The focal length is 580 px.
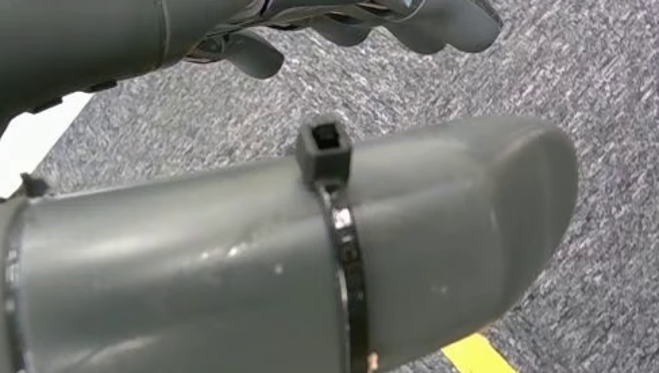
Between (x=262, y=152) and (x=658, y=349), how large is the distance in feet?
1.789

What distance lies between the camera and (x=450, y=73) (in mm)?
725

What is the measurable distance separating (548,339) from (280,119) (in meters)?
0.465

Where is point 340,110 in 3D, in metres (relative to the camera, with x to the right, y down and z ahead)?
(0.016, -0.103, 0.792)

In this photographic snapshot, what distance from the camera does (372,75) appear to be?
78.3 cm

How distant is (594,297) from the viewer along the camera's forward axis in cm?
56.6

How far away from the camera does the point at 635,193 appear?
574mm

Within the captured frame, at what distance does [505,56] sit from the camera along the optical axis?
693mm

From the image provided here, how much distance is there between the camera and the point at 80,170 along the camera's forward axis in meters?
1.032

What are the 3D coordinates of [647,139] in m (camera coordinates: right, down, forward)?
(0.326, -0.048, 0.583)

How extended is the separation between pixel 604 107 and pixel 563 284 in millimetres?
196

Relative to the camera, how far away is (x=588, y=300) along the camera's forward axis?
568 mm

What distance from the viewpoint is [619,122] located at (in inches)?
23.76

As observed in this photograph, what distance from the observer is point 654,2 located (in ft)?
2.031

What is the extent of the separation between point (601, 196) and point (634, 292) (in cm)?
10.2

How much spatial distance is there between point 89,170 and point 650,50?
869mm

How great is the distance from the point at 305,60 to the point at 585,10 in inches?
14.91

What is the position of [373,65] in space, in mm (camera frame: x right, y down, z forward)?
(60, -163, 786)
